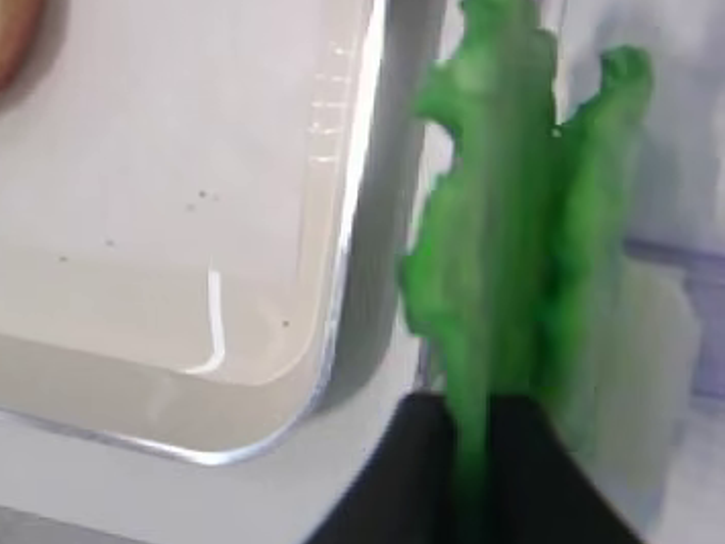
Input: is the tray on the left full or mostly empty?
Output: mostly empty
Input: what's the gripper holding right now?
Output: a green, lettuce-like leaf
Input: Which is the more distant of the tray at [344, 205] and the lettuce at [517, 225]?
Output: The tray is more distant.
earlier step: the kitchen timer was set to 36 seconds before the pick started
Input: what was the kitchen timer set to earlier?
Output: 36 seconds
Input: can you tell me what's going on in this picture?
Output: a dark gripper is holding a ruffled green leaf that looks like lettuce, next to a shiny-rimmed tray with a few dark specks and a brownish thing at its far corner.
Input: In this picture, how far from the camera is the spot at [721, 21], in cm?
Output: Depth: 21.1 cm.
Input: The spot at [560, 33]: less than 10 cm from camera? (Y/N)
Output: N
